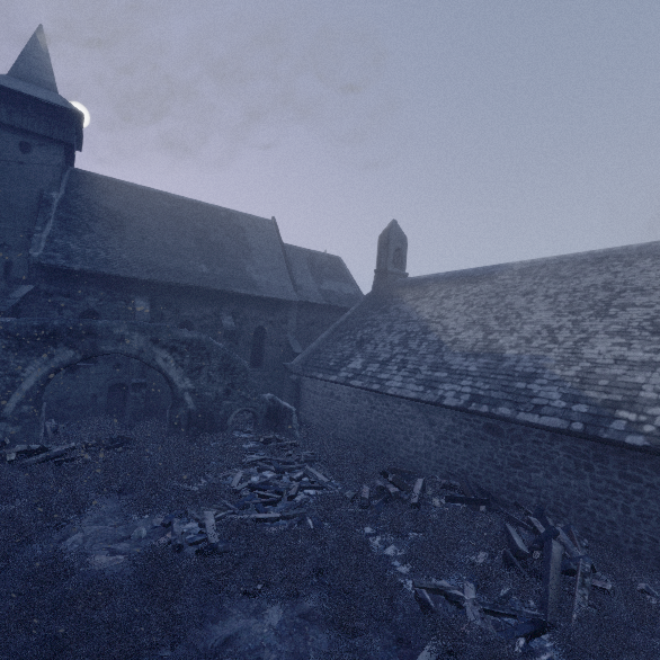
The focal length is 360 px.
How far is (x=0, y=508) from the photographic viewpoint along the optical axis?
27.9 ft

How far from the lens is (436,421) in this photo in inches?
493

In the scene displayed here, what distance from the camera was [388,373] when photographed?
15388 mm

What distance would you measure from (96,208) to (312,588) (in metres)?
20.5

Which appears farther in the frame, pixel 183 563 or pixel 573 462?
pixel 573 462

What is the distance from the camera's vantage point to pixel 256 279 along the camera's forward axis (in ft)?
72.2

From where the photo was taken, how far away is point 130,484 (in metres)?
9.99

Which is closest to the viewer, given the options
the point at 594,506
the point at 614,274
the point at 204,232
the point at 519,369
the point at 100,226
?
the point at 594,506

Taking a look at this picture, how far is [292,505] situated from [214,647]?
4.56 meters

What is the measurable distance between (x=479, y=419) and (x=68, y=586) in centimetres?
1051

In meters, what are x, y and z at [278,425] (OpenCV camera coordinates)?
(-2.39, 4.41, 16.59)

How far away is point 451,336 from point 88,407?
16.8m

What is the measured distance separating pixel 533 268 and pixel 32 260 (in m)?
21.7

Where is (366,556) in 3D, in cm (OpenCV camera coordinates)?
(74, 461, 728)

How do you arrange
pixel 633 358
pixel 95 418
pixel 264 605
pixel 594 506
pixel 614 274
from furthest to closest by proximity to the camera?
pixel 95 418 > pixel 614 274 > pixel 633 358 > pixel 594 506 > pixel 264 605

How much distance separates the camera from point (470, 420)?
37.6 feet

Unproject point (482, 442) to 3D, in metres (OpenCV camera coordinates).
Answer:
(4.66, 3.43, 11.07)

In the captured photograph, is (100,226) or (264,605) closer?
(264,605)

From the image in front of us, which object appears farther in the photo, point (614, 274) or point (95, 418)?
point (95, 418)

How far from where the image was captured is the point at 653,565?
7706 mm

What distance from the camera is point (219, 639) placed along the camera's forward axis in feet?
17.2

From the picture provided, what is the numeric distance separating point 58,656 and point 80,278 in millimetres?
15962

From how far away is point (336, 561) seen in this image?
6.91m
